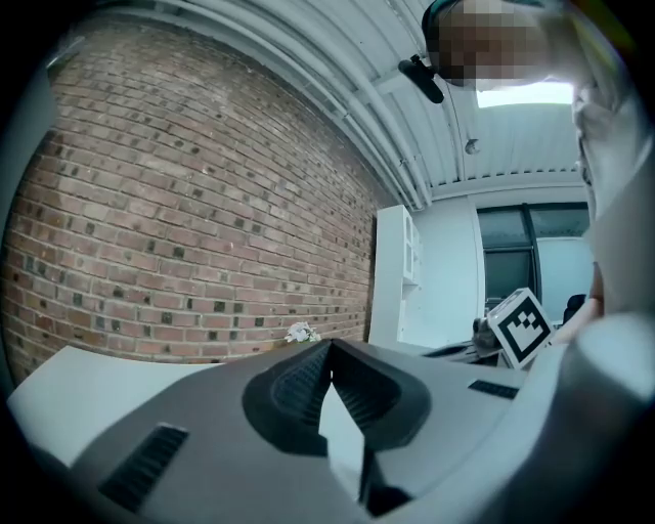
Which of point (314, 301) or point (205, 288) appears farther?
point (314, 301)

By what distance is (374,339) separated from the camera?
1160mm

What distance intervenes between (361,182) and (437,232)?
1480mm

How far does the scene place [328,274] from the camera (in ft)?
3.173

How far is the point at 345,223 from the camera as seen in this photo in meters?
1.125

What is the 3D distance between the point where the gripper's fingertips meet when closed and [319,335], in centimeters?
87.4

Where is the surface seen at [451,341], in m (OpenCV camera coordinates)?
(1.597, 1.002, 1.535)

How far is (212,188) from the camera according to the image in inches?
19.64

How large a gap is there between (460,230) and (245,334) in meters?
2.679

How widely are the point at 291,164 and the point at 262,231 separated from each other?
1.468 feet

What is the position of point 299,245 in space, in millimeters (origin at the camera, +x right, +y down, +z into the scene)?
(-148, -97, 815)

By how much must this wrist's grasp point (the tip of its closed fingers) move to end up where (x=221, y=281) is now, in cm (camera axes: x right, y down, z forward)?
(-41.6, 1.9, 41.9)

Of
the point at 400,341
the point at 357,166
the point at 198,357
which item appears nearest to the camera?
the point at 198,357

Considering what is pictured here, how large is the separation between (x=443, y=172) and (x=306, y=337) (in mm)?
2748

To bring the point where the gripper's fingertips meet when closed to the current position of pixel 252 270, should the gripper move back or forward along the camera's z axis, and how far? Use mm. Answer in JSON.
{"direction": "forward", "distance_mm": 514}

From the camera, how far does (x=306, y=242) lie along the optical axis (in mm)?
851

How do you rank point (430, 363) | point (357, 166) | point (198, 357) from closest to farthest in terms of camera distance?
point (430, 363)
point (198, 357)
point (357, 166)

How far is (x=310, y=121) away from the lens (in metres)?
0.898

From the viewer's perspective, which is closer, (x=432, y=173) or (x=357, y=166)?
(x=357, y=166)

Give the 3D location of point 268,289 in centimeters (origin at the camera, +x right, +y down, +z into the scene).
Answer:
(-26.7, 11.9, 67.6)

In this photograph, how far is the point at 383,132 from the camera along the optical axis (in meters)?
1.201

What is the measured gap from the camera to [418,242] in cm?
170.8

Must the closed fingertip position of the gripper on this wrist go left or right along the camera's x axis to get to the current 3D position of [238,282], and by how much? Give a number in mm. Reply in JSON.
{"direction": "left", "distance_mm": 368}

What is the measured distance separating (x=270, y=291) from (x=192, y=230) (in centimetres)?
40.8

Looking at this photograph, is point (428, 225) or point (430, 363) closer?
point (430, 363)

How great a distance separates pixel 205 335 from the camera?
0.462m

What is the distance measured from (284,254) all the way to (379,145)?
150.0 centimetres
